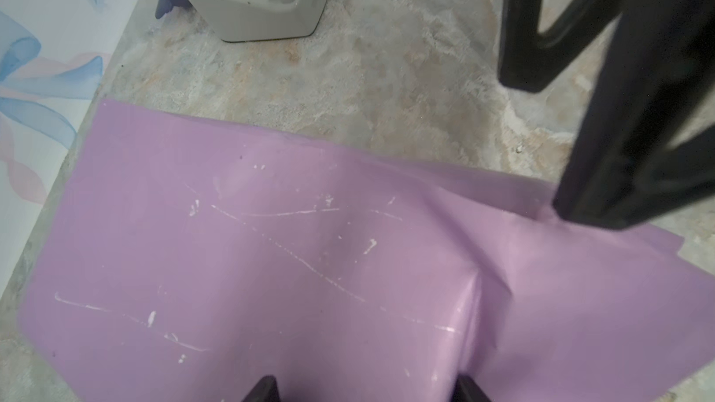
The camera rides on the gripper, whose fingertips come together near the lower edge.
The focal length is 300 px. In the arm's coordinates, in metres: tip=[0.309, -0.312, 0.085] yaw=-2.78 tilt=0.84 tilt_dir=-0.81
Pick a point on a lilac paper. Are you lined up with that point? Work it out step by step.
Lilac paper: at (244, 252)
Going straight down, the gripper lands at: (365, 393)
Error right in the image ≈ -0.050 m
Error up in the image ≈ 0.046 m
Image right, in the arm's axes = (cos(yaw), sin(yaw)) = (cos(-2.78), sin(-2.78)) = (-0.935, -0.354)
Image up, in the arm's axes = (-sin(yaw), cos(yaw)) = (0.354, -0.935)
Move = error right · image right + error up · image up = -0.050 · (-0.935, -0.354) + 0.046 · (0.354, -0.935) = (0.063, -0.025) m
Target = tip + move = (0.309, -0.312) + (0.063, -0.025) = (0.372, -0.337) m
Distance to move = √(0.063² + (-0.025)²) = 0.068 m
Lined up (within 0.02 m)? 0.068 ≥ 0.02, so no
